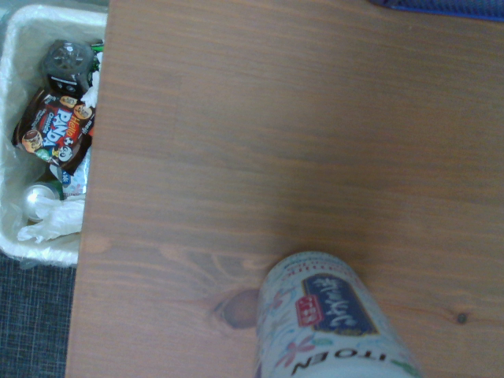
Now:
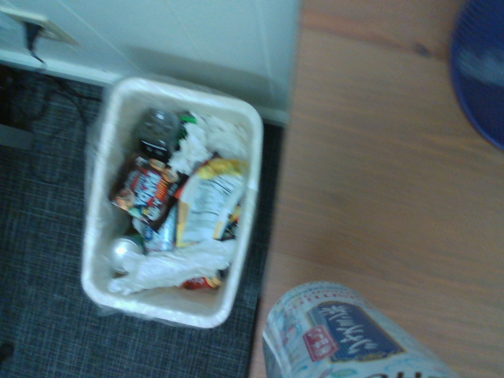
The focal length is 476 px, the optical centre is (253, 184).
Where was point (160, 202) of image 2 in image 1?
[71, 141]
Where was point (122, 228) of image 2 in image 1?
[37, 174]
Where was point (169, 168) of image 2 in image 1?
[82, 103]
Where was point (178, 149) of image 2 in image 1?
[91, 82]
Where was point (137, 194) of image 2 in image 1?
[45, 135]
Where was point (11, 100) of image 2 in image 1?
out of view
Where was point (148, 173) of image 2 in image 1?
[58, 111]
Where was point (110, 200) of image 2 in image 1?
[14, 143]
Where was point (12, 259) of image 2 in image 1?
out of view
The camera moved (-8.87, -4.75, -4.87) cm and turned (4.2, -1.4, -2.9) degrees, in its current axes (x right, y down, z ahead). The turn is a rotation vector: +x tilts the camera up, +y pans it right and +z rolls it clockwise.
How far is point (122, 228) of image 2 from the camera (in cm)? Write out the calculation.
Same point in image 1: (37, 174)
Lens distortion: small
With the camera's turn undone = (37, 174) rotated by (-4.2, 1.4, 2.9) degrees = (51, 198)
Shift in x = 51 − 122 = -71 px
Pixels from centre = 51 − 253 = -202 px
Depth = (focal length × move right − pixels from centre × move ahead) / shift = (476 × (-8.87) − (-202) × (-4.87)) / (-71) = (-4222.12 − 983.74) / (-71) = -5205.86 / (-71) = 73.3 cm
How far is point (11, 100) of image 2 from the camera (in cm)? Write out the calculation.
Same point in image 1: out of view, so can't triangulate
Estimated depth ≈ 106.3 cm
